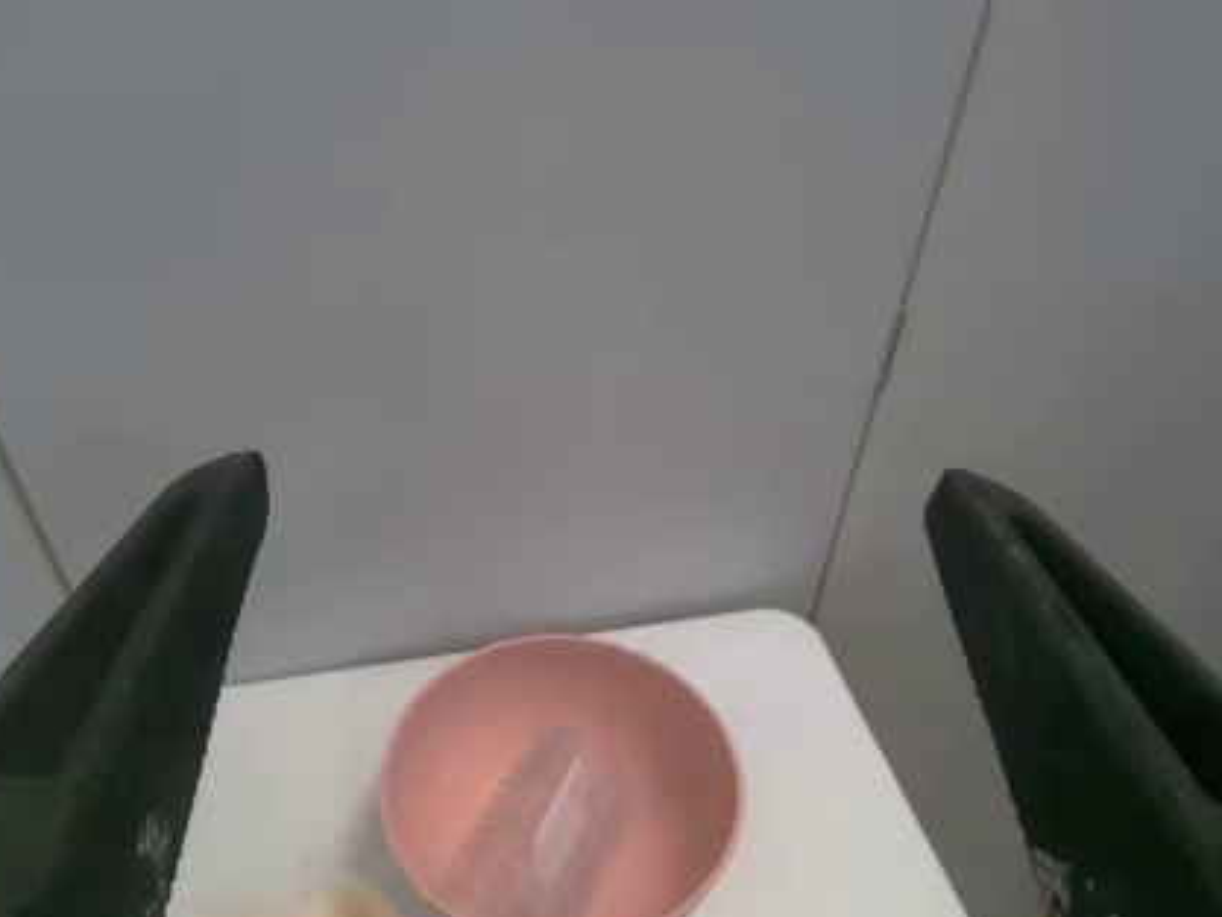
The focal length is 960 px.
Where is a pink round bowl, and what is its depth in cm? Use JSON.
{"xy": [543, 687], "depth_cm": 44.0}
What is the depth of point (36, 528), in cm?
42.4
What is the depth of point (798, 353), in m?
0.441
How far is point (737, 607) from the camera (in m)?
0.559
